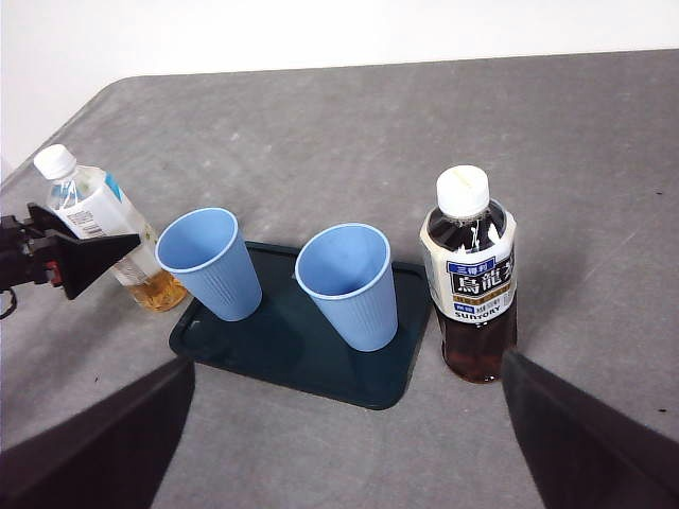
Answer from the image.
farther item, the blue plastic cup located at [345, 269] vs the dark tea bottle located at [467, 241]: The blue plastic cup.
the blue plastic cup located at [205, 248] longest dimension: 0.122m.
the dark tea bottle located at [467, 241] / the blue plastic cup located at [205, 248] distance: 0.305m.
